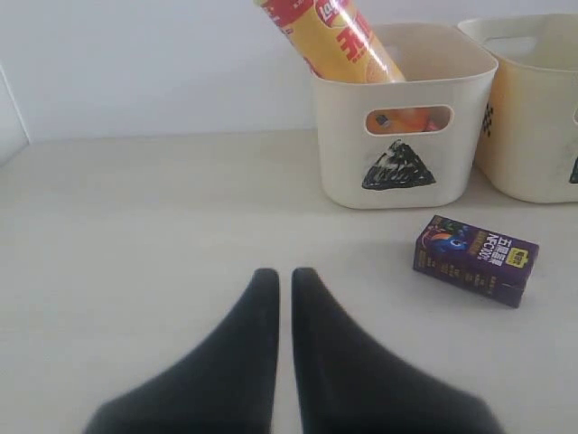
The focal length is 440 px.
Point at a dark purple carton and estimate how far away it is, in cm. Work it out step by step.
Pixel: (486, 262)
Endpoints: (462, 287), (484, 229)
Size in the image = √((484 − 462)² + (287 − 229)²) = 62 px
Physical size ≈ 5.5 cm
Depth = focal length × physical size / size in the image = 440 × 5.5 / 62 = 39.0 cm
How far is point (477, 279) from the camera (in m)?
0.360
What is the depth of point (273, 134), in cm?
69.5
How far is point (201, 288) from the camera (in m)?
0.404
